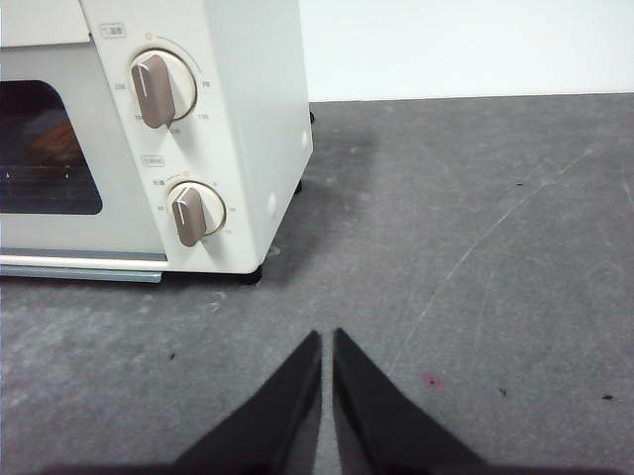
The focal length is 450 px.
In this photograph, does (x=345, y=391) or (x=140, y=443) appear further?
(x=140, y=443)

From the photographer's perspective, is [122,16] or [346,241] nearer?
[122,16]

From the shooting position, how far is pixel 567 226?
369 mm

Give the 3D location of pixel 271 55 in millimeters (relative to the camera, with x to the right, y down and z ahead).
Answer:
(-37, -126, 314)

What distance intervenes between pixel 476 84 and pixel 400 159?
251 mm

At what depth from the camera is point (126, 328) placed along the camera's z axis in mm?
304

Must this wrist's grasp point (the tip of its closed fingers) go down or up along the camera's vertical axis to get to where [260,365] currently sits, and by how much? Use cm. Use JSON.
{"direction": "down", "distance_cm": 4.8}

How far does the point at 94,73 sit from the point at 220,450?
23.5cm

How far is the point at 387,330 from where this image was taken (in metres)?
0.286

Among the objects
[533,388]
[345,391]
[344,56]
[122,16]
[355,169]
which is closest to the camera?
[345,391]

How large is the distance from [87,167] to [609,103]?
0.639m

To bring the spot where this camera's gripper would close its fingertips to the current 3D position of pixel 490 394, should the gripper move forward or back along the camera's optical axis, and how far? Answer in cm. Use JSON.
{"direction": "forward", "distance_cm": 11.8}

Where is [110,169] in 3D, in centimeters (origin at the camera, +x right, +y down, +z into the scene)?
(-13.1, -4.1, 27.4)

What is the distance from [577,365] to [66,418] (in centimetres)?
28.6

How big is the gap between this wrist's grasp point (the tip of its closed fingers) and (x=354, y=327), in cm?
17.1

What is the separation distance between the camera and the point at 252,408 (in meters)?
0.080

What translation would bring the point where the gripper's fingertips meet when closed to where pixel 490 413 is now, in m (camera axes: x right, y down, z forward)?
(0.085, 0.062, 0.109)

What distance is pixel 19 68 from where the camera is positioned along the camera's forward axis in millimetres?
245

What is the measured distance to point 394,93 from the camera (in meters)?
0.687

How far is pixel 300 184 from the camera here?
466 mm

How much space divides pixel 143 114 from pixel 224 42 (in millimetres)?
56

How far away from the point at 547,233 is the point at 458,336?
0.146 meters

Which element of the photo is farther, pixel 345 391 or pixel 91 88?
pixel 91 88

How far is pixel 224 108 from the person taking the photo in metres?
0.239

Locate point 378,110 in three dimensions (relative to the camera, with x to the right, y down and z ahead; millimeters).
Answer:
(79, -185, 655)

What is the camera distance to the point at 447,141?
21.24 inches

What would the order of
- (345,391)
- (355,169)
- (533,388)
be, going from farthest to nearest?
(355,169)
(533,388)
(345,391)
